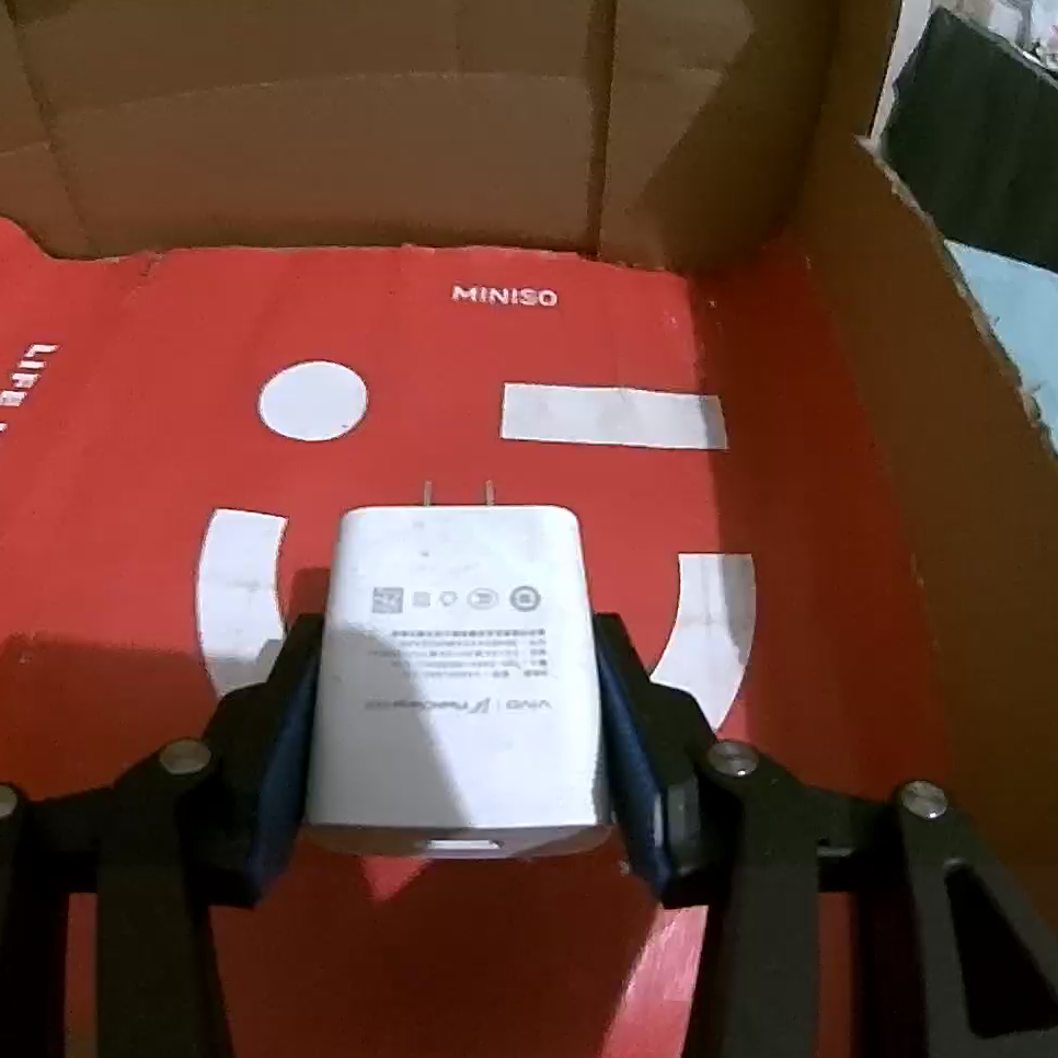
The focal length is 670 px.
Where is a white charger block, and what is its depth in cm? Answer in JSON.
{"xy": [456, 722], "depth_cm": 9.3}
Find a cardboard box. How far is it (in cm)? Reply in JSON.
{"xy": [627, 69], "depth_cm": 17.6}
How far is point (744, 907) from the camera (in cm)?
5.2
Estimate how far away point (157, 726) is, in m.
0.14
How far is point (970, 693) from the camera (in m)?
0.09
